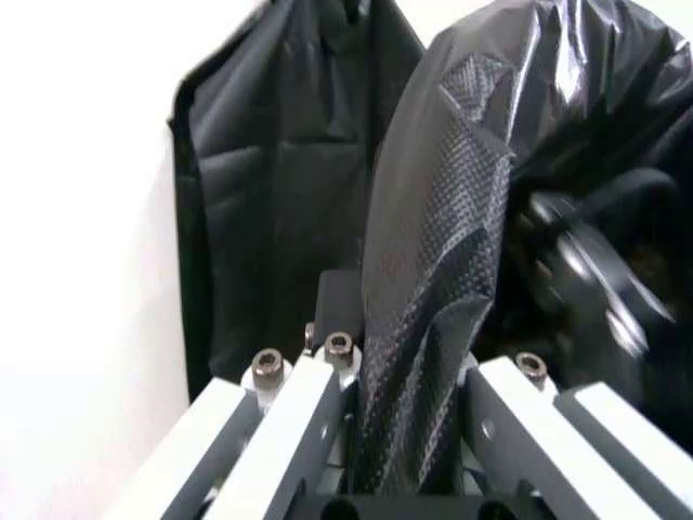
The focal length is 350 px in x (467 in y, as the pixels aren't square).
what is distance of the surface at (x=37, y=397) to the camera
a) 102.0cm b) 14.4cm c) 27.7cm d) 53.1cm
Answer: c
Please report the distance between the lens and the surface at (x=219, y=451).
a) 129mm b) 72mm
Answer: b
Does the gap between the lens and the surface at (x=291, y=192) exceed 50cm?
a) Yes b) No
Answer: b
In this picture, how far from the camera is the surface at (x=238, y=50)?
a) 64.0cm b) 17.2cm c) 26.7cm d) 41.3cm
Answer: c
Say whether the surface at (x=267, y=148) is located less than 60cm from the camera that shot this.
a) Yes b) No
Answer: a
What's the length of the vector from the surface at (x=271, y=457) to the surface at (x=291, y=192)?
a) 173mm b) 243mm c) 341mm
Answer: b
